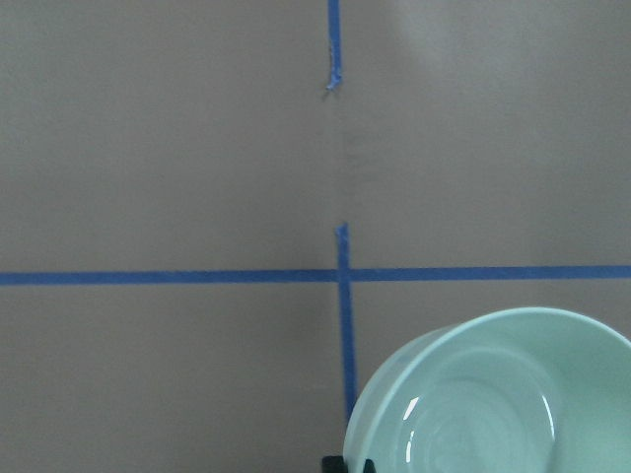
Operator: Distance of pixel (345, 239) from the lens?
Robot: 36.3 cm, roughly.
Operator: Would you say pixel (433, 439) is behind pixel (216, 399), depth-wise, from the camera's view?
Robot: no
Operator: Distance of pixel (408, 253) relative to pixel (345, 239)?
Robot: 5.1 cm or so.
Operator: What's the 3D distance pixel (87, 243) to pixel (334, 378)?
Robot: Straight line: 22.1 cm.
Operator: How far off is pixel (334, 378) from whoever took this picture?
Robot: Roughly 34.1 cm from the viewpoint.
Operator: Less than 22 cm from the camera: is that where pixel (87, 243) is?
Robot: no
Operator: Distance of pixel (408, 253) from the lens?
Robot: That's 36.0 cm.
Operator: Depth estimate for pixel (389, 296), please.
Robot: Roughly 35.4 cm from the viewpoint.
